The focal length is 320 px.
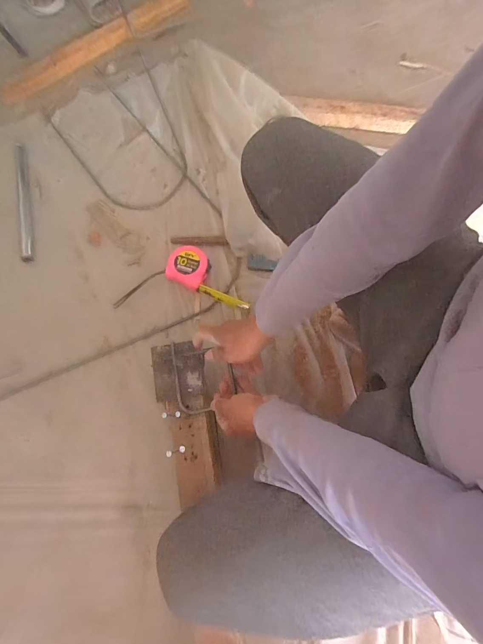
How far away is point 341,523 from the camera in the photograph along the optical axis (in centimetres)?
30.8

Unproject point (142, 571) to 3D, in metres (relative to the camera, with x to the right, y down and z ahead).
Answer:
(-0.157, 0.397, 0.507)

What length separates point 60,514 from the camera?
535mm

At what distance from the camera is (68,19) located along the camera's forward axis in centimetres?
90.2

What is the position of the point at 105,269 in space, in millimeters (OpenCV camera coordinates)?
(-302, -117, 705)

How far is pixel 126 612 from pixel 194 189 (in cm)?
80.8

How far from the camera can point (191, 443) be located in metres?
0.500

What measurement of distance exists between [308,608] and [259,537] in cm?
7.0

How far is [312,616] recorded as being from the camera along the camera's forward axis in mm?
297

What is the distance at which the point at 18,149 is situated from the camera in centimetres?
77.6

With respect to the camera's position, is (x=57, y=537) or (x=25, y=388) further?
(x=25, y=388)

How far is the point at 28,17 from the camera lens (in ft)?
2.985

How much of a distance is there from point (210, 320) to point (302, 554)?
1.421ft

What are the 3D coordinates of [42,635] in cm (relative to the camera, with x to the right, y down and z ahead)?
(-30.3, 47.8, 48.6)

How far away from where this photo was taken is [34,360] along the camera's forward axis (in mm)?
621

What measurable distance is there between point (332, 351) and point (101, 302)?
485 mm

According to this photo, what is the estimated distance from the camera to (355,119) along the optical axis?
814mm

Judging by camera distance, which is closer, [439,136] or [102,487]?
[439,136]

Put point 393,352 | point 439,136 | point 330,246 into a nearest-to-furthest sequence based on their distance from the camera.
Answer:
point 439,136 → point 330,246 → point 393,352

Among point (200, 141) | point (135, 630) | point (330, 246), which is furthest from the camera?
point (200, 141)

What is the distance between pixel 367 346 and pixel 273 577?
267mm

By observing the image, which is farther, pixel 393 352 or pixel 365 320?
pixel 365 320

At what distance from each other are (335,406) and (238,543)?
0.320 m
